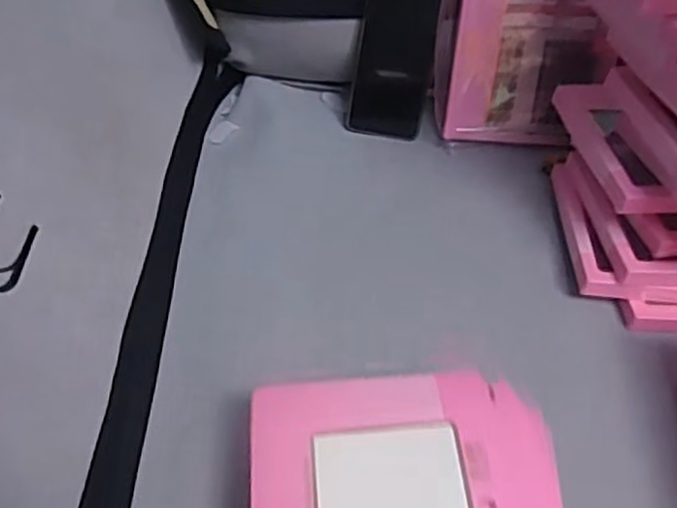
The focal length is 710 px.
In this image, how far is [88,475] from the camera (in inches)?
18.13

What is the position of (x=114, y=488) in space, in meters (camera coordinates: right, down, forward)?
(-0.152, 0.159, 0.478)

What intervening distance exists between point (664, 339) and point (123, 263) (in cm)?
43.4

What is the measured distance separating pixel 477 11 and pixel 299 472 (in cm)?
47.8

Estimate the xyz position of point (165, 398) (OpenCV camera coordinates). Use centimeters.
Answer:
(-13.3, 11.1, 54.2)

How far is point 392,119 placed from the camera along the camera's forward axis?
0.75 m

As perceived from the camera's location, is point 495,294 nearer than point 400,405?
No

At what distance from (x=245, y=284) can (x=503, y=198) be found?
0.875 feet

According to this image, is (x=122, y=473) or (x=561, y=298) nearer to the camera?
(x=122, y=473)

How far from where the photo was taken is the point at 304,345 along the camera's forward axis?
0.58 m

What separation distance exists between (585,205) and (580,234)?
0.102 feet

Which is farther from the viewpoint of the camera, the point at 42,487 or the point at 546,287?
the point at 546,287

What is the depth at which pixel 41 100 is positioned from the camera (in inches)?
18.88

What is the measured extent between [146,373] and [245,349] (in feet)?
0.27

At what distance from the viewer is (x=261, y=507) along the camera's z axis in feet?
1.41

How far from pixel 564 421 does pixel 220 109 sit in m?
0.48

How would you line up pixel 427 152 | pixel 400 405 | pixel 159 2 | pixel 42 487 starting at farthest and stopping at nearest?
1. pixel 427 152
2. pixel 159 2
3. pixel 400 405
4. pixel 42 487

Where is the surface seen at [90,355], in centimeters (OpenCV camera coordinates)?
(-16.9, 7.0, 48.2)

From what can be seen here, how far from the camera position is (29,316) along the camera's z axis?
0.44 meters

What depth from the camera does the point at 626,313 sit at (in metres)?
0.60

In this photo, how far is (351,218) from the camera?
26.92 inches

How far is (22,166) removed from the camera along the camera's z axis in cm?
45.6

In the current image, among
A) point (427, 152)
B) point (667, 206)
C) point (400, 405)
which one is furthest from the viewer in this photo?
point (427, 152)
